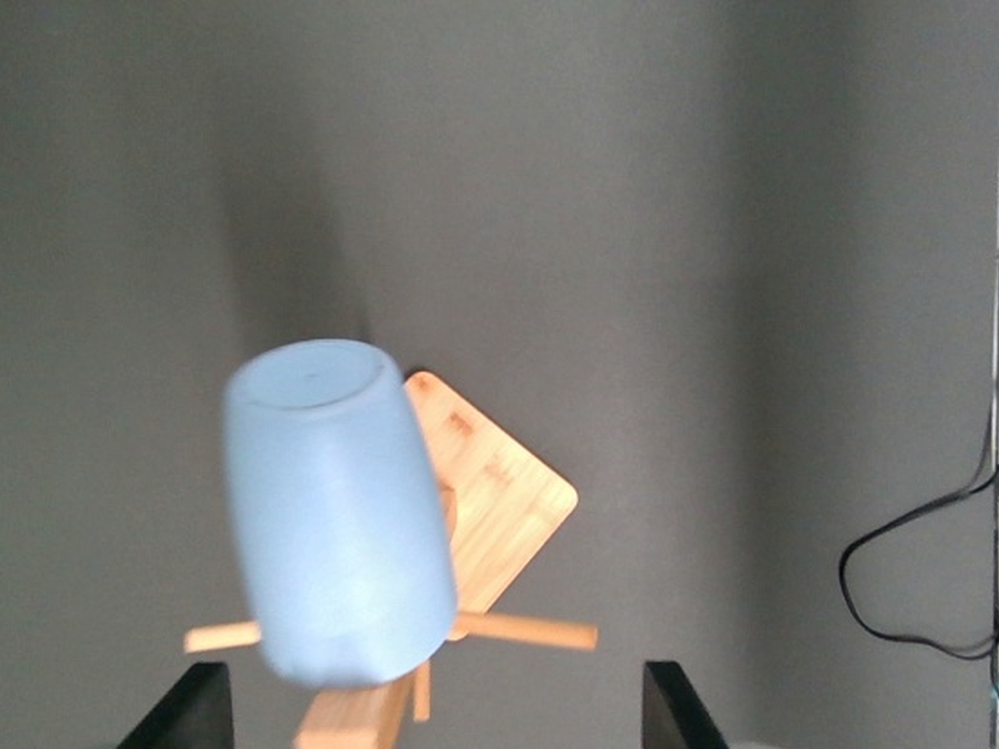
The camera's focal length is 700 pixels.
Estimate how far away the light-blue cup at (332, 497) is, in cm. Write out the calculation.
Real size ≈ 11.5 cm
Edges: (302, 343), (370, 685)
Apparent size = sqrt((370 - 302)^2 + (685 - 343)^2) = 349 px
Distance = focal length * real size / apparent size = 700 * 11.5 / 349 = 23.1 cm
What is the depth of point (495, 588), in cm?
57.0
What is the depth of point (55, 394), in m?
0.565
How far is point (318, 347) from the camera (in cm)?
22.6
